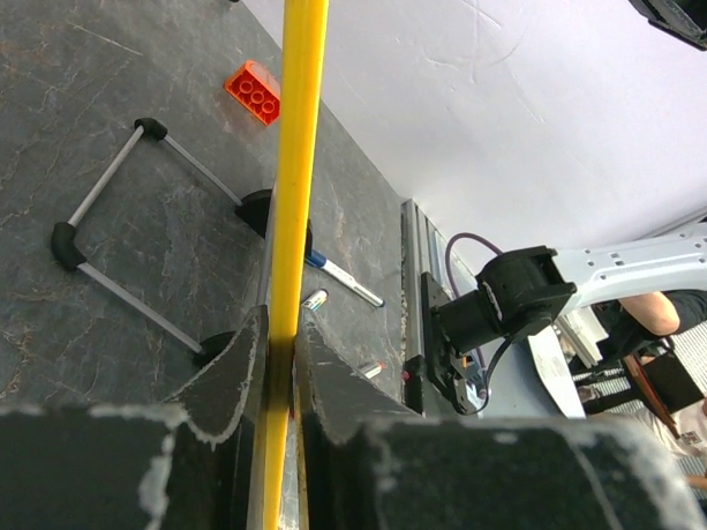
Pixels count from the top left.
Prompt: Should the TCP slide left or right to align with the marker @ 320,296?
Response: right

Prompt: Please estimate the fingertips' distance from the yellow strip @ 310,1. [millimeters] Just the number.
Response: 93

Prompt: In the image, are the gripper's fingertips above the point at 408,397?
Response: Yes

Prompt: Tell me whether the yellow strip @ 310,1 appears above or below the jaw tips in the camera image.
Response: Above

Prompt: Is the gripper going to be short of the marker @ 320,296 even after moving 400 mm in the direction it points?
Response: No

